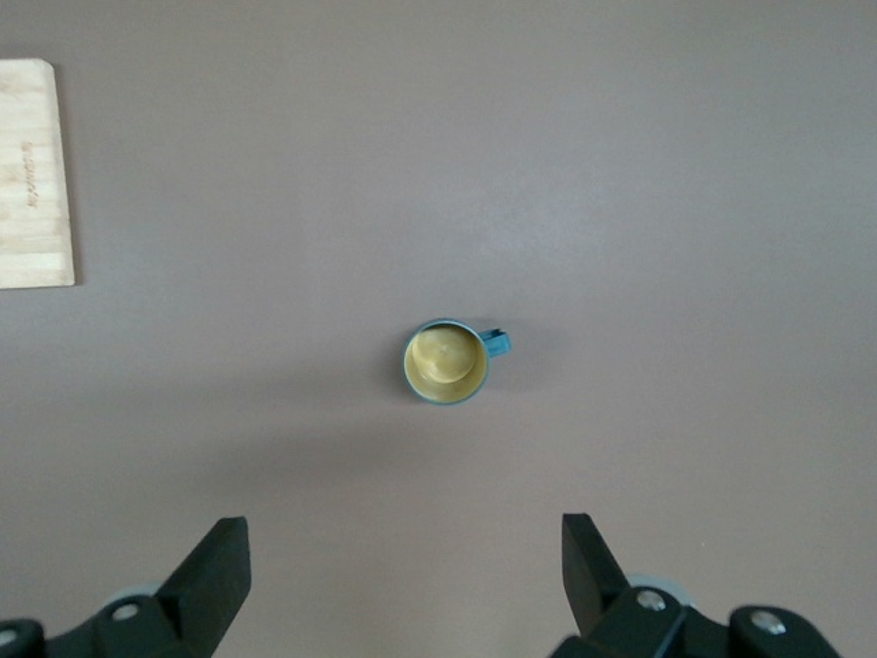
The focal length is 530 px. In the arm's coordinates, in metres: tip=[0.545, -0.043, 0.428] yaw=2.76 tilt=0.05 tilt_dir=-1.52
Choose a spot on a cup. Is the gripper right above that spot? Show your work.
Cup: at (446, 357)
Where the gripper would land: (436, 357)
Offset right in the image ≈ 0.011 m
Offset up in the image ≈ 0.000 m
Image right, in the arm's axes = (cos(yaw), sin(yaw)) = (cos(2.76), sin(2.76)) = (-0.928, 0.372)
Image up, in the arm's axes = (-sin(yaw), cos(yaw)) = (-0.372, -0.928)
Move = offset right * image right + offset up * image up = 0.011 * (-0.928, 0.372) + 0.000 * (-0.372, -0.928) = (-0.010, 0.004) m
New position = tip + move = (0.545, -0.043) + (-0.010, 0.004) = (0.535, -0.039) m
Distance to move = sqrt((-0.010)^2 + 0.004^2) = 0.011 m
Lined up (within 0.02 m)? 0.011 < 0.02, so yes
